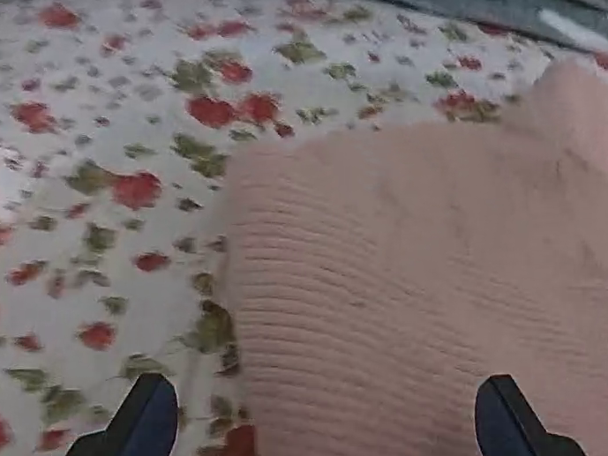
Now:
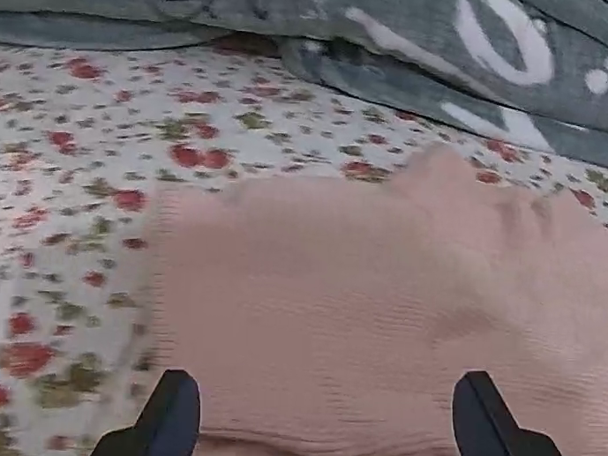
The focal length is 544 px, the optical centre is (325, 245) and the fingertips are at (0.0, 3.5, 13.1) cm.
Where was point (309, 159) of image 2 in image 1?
[388, 96]
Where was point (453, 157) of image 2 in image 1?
[587, 80]
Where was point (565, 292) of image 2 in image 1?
out of view
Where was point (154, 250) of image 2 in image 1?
[184, 257]
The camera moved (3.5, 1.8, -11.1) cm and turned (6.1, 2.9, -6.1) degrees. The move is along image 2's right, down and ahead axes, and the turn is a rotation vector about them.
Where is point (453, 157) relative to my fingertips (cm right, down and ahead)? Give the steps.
In image 1: (587, 80)
Lens distortion: too large to triangulate
Estimated depth ≈ 34.8 cm
Right of the camera ≈ 8.4 cm
Down from the camera ≈ -5.8 cm
From the fingertips = (right, down, depth) - fingertips = (8.4, -5.8, 34.8) - (0.0, 3.5, 13.1) = (8.4, -9.3, 21.7) cm
Between the fingers? no
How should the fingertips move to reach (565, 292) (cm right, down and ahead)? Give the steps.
In image 1: out of view, so can't triangulate
Estimated depth ≈ 30.7 cm
Right of the camera ≈ 14.6 cm
Down from the camera ≈ 2.9 cm
From the fingertips = (right, down, depth) - fingertips = (14.6, 2.9, 30.7) - (0.0, 3.5, 13.1) = (14.6, -0.6, 17.6) cm
Between the fingers? no
